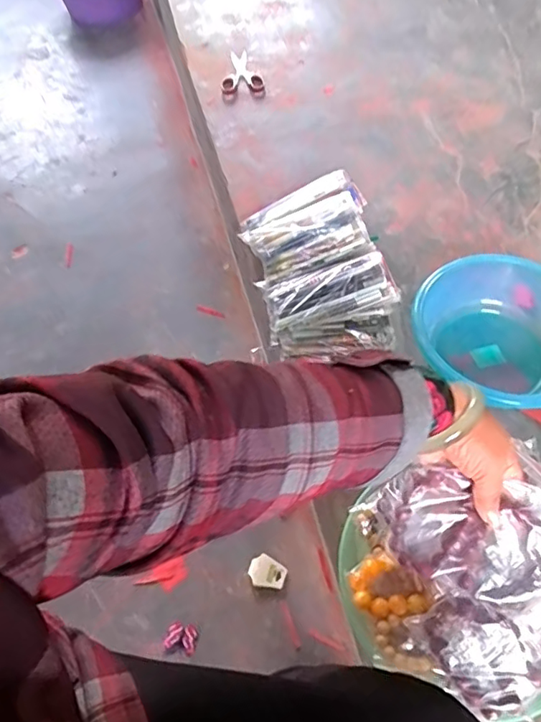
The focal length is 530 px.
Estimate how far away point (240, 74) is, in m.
1.091
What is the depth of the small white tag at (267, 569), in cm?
75.7
